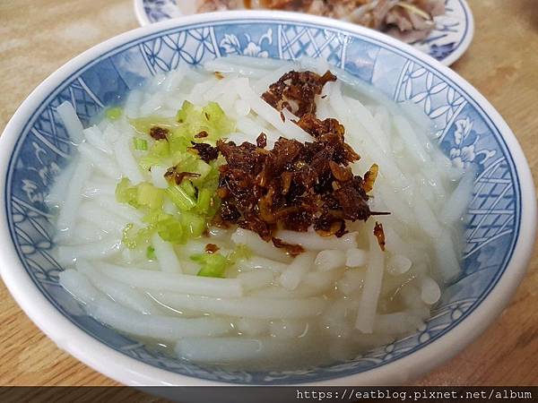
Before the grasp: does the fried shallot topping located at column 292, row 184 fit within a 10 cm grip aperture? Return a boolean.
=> True
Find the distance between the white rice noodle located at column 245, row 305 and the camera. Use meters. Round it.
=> 0.21 m.
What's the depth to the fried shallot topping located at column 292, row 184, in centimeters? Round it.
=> 22 cm.
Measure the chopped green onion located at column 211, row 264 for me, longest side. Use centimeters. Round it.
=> 1 cm.
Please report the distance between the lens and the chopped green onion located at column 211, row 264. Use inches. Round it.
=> 9 in.
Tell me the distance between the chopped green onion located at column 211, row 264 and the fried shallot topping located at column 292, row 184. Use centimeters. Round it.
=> 3 cm.
